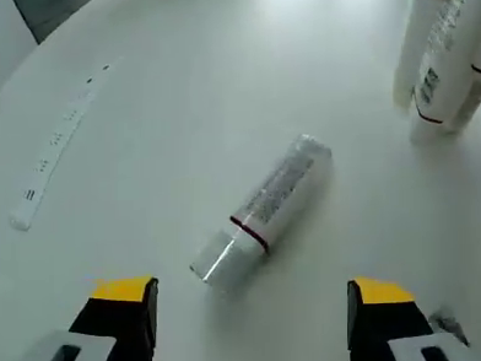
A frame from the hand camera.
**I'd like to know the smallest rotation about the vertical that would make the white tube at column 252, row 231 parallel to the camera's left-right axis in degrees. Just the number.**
48

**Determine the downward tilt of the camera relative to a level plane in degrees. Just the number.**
58

